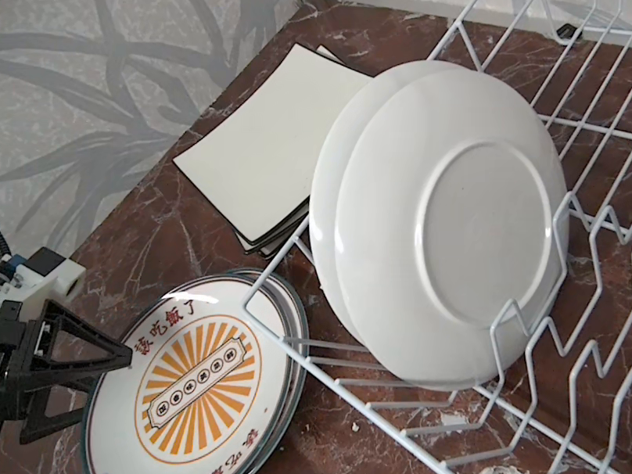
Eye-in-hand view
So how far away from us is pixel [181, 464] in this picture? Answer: 46.6 centimetres
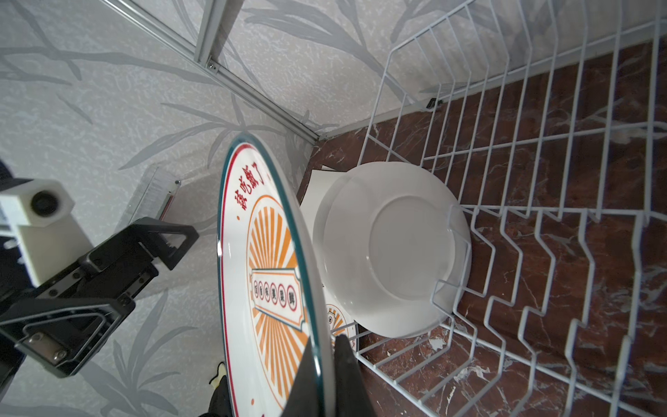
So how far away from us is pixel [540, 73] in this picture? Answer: 32.4 centimetres
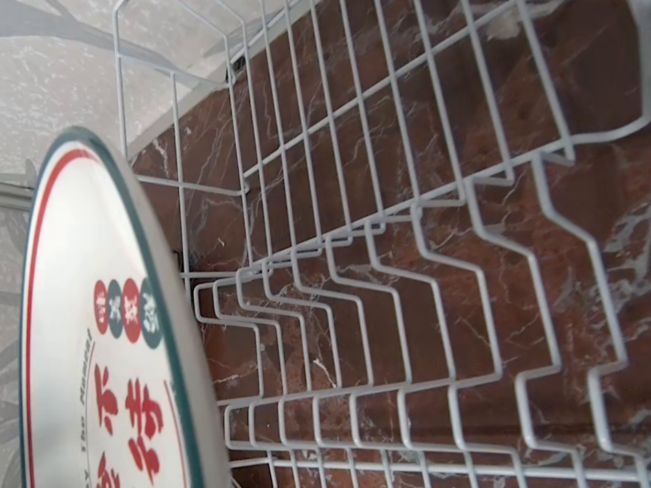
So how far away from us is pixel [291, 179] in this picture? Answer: 40.2 centimetres
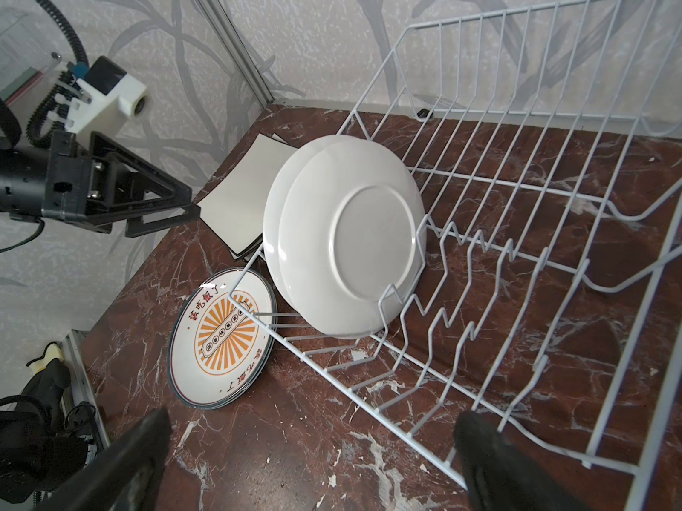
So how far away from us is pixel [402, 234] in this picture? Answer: 32.1 centimetres
